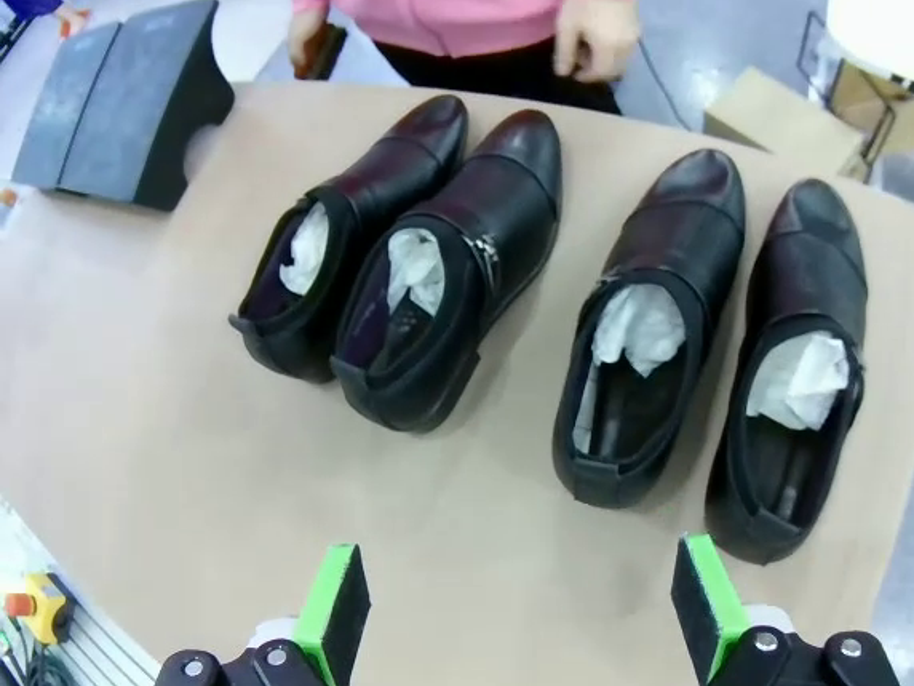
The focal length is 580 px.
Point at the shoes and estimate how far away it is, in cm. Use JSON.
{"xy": [456, 264], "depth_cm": 34.4}
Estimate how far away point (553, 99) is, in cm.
80.1
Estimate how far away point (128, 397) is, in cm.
48.9
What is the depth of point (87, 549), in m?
0.46
